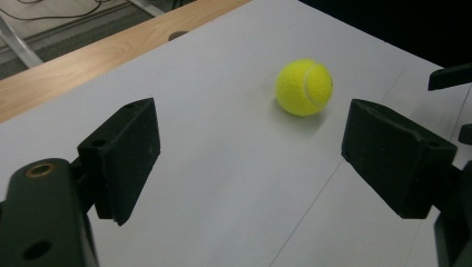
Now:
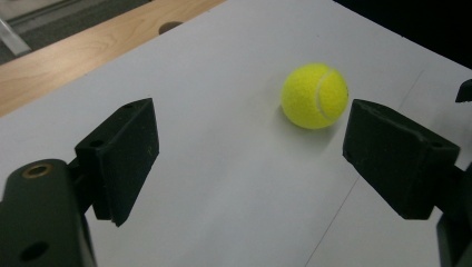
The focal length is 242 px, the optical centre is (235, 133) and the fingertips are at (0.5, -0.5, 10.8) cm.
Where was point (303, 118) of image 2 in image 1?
[294, 105]
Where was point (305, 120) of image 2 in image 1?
[296, 107]
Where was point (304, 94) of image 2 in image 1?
[294, 83]
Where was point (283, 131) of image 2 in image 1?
[278, 120]
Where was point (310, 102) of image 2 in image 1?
[299, 90]
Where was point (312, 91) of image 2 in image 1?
[300, 80]
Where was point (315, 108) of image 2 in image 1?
[303, 94]
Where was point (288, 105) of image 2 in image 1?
[281, 94]
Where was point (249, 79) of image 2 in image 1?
[248, 77]
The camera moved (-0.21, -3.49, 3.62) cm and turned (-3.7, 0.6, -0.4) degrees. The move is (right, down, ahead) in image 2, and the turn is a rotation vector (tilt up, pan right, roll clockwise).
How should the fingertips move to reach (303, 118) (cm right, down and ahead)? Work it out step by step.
In image 1: (294, 105)
Lens distortion: small
Without the rotation = (294, 105) rotated by (3.7, -0.6, 0.4) degrees = (292, 90)
Disparity in y = 90 − 118 = -28 px
Pixels from centre = 90 − 133 = -43 px
Depth = (focal length × move down − pixels from centre × move ahead) ÷ disparity = (242 × (-3.49) − (-43) × 3.62) ÷ (-28) = (-844.58 − (-155.66)) ÷ (-28) = -688.92 ÷ (-28) = 24.6 cm
Right of the camera = (x − centre x) × depth ÷ focal length = (303 − 235) × 24.6 ÷ 242 = 6.9 cm
Down from the camera = (y − centre y) × depth ÷ focal length = (118 − 133) × 24.6 ÷ 242 = -1.5 cm
Offset = (right, down, depth) − fingertips = (6.9, -1.5, 24.6) − (0.5, -0.5, 10.8) = (6.4, -1.0, 13.8) cm
Between the fingers? no
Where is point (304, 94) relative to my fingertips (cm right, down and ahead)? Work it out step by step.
In image 1: (294, 83)
Lens distortion: small
Without the rotation = (294, 83) rotated by (3.7, -0.6, 0.4) degrees = (293, 67)
Disparity in y = 67 − 94 = -27 px
Pixels from centre = 67 − 133 = -66 px
Depth = (focal length × move down − pixels from centre × move ahead) ÷ disparity = (242 × (-3.49) − (-66) × 3.62) ÷ (-27) = (-844.58 − (-238.92)) ÷ (-27) = -605.66 ÷ (-27) = 22.4 cm
Right of the camera = (x − centre x) × depth ÷ focal length = (304 − 235) × 22.4 ÷ 242 = 6.4 cm
Down from the camera = (y − centre y) × depth ÷ focal length = (94 − 133) × 22.4 ÷ 242 = -3.6 cm
Offset = (right, down, depth) − fingertips = (6.4, -3.6, 22.4) − (0.5, -0.5, 10.8) = (5.9, -3.1, 11.6) cm
Between the fingers? no
